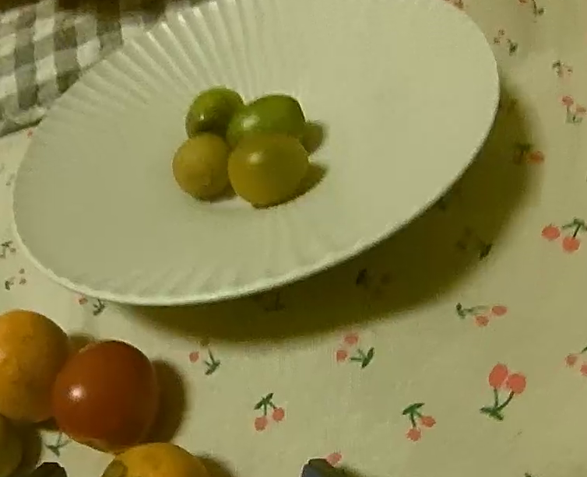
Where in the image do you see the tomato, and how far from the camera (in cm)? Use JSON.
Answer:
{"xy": [106, 393], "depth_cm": 17.1}

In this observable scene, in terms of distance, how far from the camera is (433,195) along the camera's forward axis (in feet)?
0.552

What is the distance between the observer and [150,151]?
10.67 inches

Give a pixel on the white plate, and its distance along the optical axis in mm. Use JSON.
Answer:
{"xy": [381, 53], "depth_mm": 258}

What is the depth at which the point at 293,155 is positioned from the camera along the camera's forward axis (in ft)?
0.743

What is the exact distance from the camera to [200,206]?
0.811ft

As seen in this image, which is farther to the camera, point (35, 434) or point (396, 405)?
point (35, 434)

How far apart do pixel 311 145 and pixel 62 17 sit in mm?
207

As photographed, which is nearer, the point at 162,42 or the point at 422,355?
the point at 422,355

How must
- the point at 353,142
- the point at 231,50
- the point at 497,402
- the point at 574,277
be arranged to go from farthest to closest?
the point at 231,50 → the point at 353,142 → the point at 574,277 → the point at 497,402

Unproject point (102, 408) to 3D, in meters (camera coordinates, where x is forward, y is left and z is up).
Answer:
(0.169, 0.060, -0.053)

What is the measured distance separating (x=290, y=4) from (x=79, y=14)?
145 mm

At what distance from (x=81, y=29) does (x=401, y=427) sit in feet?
1.002

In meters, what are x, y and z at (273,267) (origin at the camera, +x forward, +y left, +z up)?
(0.173, 0.006, -0.009)

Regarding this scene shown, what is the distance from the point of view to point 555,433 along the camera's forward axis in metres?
0.150

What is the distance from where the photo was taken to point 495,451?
15.2 cm

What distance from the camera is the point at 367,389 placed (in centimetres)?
17.6

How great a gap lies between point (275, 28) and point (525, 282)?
184mm

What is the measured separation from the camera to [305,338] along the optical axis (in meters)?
0.194
